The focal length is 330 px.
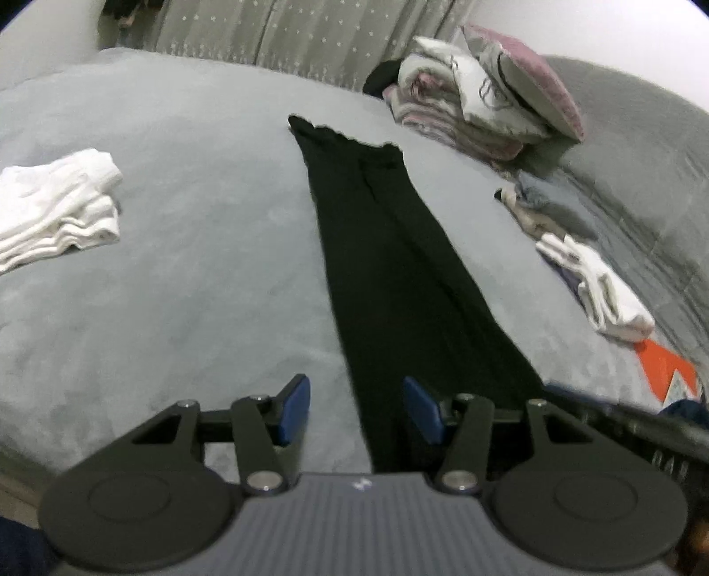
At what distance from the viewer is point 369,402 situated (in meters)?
0.20

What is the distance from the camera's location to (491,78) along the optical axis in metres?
0.90

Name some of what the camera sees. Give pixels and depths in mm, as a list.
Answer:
- grey bed cover (186, 248): 230 mm

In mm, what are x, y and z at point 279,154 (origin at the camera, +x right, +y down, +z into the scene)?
(-117, -218, 429)

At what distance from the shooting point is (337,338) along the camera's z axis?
226mm

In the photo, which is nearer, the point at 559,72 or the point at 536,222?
the point at 536,222

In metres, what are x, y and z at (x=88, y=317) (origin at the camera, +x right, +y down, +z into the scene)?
(-0.169, 0.007, 0.154)

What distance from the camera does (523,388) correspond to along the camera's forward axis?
248 millimetres

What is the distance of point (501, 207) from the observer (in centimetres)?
66.4

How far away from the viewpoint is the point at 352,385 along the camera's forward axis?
0.20 m

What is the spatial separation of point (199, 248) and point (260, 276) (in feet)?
0.19

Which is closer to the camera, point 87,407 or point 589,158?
point 87,407

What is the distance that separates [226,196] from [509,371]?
0.31m

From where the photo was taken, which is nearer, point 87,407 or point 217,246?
point 87,407

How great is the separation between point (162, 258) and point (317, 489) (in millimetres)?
220

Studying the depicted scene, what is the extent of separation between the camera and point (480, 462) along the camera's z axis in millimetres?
66

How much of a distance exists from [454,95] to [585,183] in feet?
1.80

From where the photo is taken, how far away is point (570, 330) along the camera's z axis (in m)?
0.38
